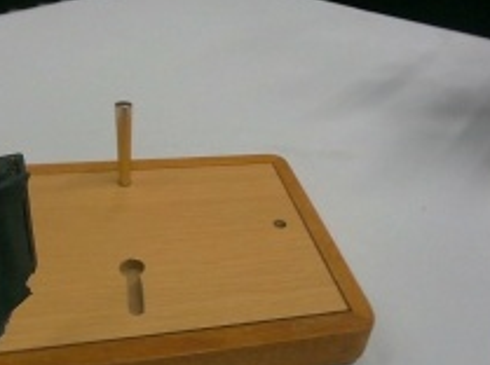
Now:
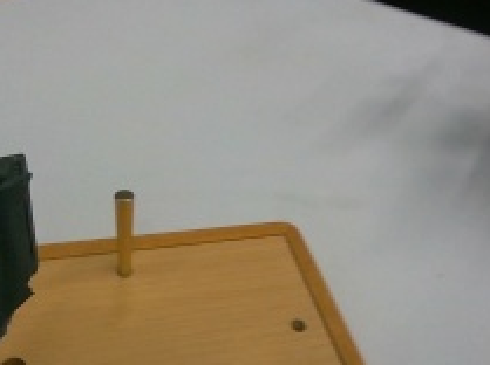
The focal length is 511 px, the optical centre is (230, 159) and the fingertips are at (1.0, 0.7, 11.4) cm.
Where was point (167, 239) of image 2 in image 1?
[164, 163]
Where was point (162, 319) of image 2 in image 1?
[155, 215]
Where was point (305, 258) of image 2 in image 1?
[291, 180]
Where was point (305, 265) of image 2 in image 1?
[290, 184]
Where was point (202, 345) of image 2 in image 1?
[190, 233]
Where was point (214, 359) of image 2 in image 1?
[200, 243]
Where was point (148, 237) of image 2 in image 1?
[147, 161]
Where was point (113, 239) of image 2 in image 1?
[114, 162]
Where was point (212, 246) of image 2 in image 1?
[204, 168]
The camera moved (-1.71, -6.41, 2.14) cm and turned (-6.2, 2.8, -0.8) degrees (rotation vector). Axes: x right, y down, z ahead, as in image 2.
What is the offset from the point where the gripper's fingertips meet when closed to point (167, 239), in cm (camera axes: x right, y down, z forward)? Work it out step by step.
Match in image 1: (164, 163)
Lens distortion: small
Corrected for the turn = (164, 163) rotated by (6.2, -2.8, 0.8) degrees = (138, 106)
Shift in y = 106 − 239 = -133 px
Pixels from centre = 106 − 159 = -53 px
Depth = (focal length × move down − pixels from centre × move ahead) ÷ shift = (511 × (-6.41) − (-53) × 2.14) ÷ (-133) = (-3275.51 − (-113.42)) ÷ (-133) = -3162.09 ÷ (-133) = 23.8 cm
Right of the camera = (x − centre x) × depth ÷ focal length = (167 − 230) × 23.8 ÷ 511 = -2.9 cm
Down from the camera = (y − centre y) × depth ÷ focal length = (239 − 159) × 23.8 ÷ 511 = 3.7 cm
From the fingertips = (right, down, depth) − fingertips = (-2.9, 3.7, 23.8) − (1.0, 0.7, 11.4) = (-3.9, 3.0, 12.4) cm
Would the fingertips close on that exact spot? no
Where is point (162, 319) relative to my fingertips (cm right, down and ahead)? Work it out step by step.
Match in image 1: (155, 215)
Lens distortion: small
Corrected for the turn = (155, 215) rotated by (6.2, -2.8, 0.8) degrees = (129, 158)
Shift in y = 158 − 319 = -161 px
Pixels from centre = 158 − 159 = -1 px
Depth = (focal length × move down − pixels from centre × move ahead) ÷ shift = (511 × (-6.41) − (-1) × 2.14) ÷ (-161) = (-3275.51 − (-2.14)) ÷ (-161) = -3273.37 ÷ (-161) = 20.3 cm
Right of the camera = (x − centre x) × depth ÷ focal length = (162 − 230) × 20.3 ÷ 511 = -2.7 cm
Down from the camera = (y − centre y) × depth ÷ focal length = (319 − 159) × 20.3 ÷ 511 = 6.4 cm
From the fingertips = (right, down, depth) − fingertips = (-2.7, 6.4, 20.3) − (1.0, 0.7, 11.4) = (-3.7, 5.7, 8.9) cm
Would the fingertips close on that exact spot? no
